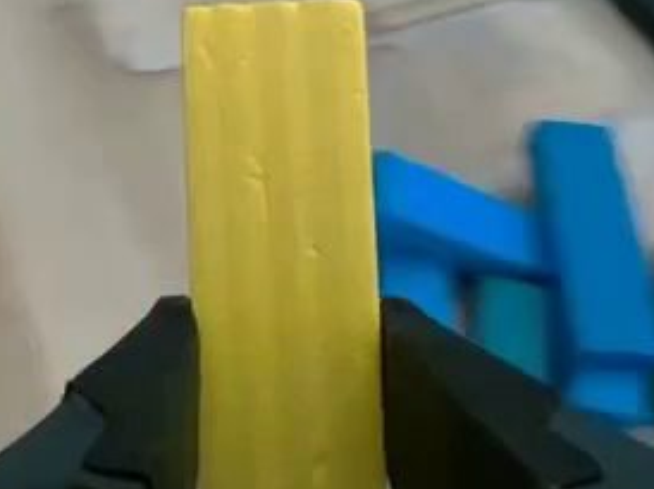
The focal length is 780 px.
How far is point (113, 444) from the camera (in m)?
0.065
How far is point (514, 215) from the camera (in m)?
0.273
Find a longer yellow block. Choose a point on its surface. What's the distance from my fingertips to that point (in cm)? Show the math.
Where the fingertips would meet: at (296, 329), depth ≈ 10.9 cm
Longer yellow block: at (278, 120), depth ≈ 10.3 cm
Ahead = object depth - fingertip depth = 10.3 - 10.9 = -0.6 cm
Right of the fingertips ≈ -0.3 cm
Down from the fingertips ≈ -2.9 cm
Total distance = √(ahead² + right² + down²) = √((-0.6)² + (-0.3)² + (-2.9)²) = 3.0 cm
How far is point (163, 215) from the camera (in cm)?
29.3
